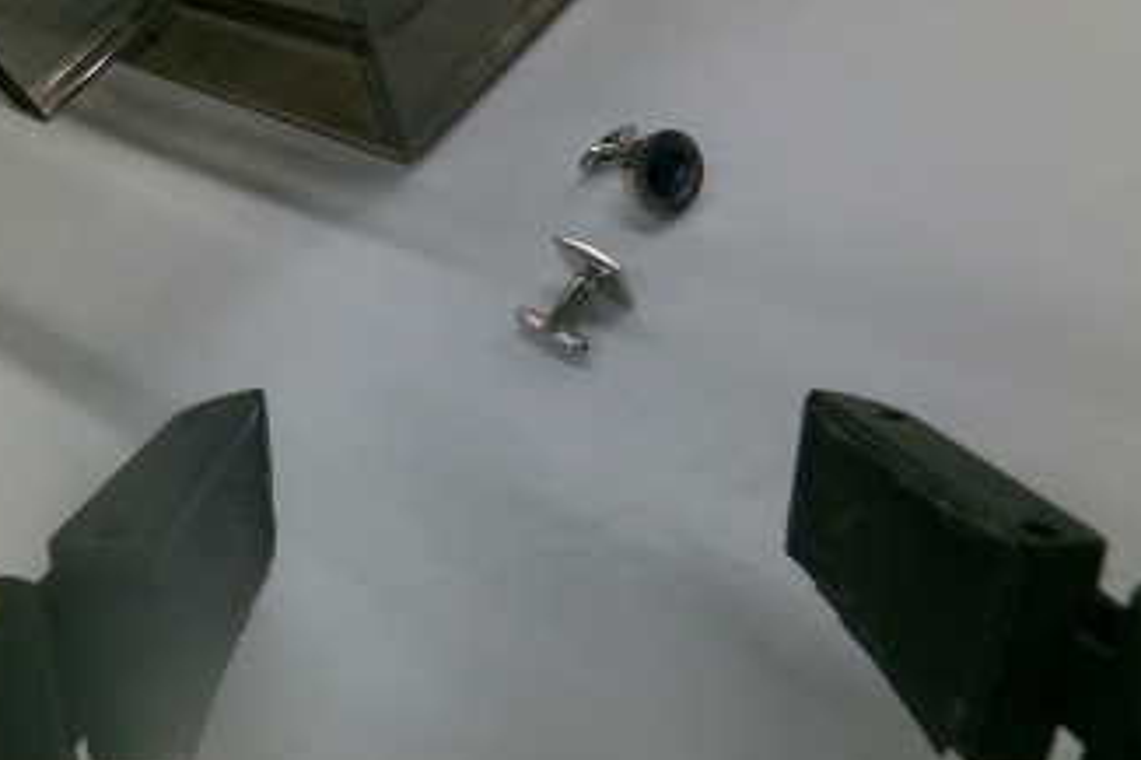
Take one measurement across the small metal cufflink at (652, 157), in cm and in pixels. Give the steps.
True size ≈ 1.5 cm
Edge pixels: (629, 193), (669, 131)
Size in pixels = √((669 − 629)² + (193 − 131)²) = 74 px
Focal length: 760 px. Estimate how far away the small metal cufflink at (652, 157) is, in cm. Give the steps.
Distance = focal length × true size / size in pixels = 760 × 1.5 / 74 = 15.4 cm
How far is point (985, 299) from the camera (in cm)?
14.2
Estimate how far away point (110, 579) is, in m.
0.064
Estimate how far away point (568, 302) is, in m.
0.153
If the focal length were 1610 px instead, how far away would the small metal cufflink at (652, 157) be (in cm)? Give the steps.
Distance = focal length × true size / size in pixels = 1610 × 1.5 / 74 = 32.6 cm
